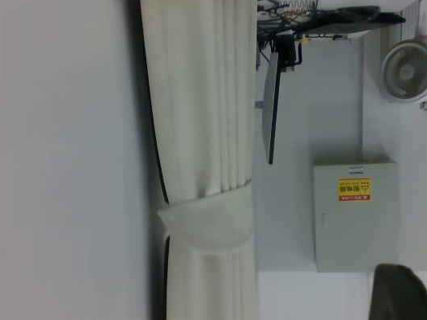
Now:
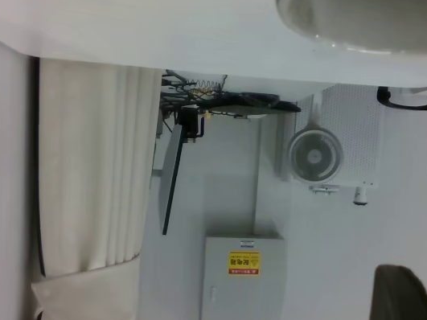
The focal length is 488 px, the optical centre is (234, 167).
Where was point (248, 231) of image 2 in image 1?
[356, 158]
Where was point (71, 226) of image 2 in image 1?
[186, 156]
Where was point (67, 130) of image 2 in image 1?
[171, 64]
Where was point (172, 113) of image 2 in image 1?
[268, 43]
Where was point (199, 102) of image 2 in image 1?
[294, 26]
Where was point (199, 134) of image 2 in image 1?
[297, 62]
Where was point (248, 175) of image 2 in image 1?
[351, 100]
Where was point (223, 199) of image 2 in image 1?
[327, 127]
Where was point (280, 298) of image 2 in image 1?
[394, 222]
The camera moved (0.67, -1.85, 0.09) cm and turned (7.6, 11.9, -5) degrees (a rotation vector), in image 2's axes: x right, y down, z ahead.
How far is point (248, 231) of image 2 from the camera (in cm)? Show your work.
Same point in image 1: (356, 158)
Lens distortion: small
Corrected for the turn = (356, 158) rotated by (-7.6, -11.9, 5) degrees = (250, 229)
Shift in x = 250 - 248 = 2 px, too small to triangulate
Depth ≈ 264.6 cm
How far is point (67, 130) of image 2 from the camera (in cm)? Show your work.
Same point in image 1: (171, 64)
Lens distortion: small
Corrected for the turn = (171, 64) rotated by (-7.6, -11.9, 5) degrees = (73, 117)
Shift in y = 117 - 130 = -13 px
Pixels from centre = 117 - 167 = -50 px
Depth = (focal length · move down - pixels from centre · move ahead) / shift = (488 · (-1.85) - (-50) · 0.09) / (-13) = (-902.8 - (-4.5)) / (-13) = -898.3 / (-13) = 69.1 cm
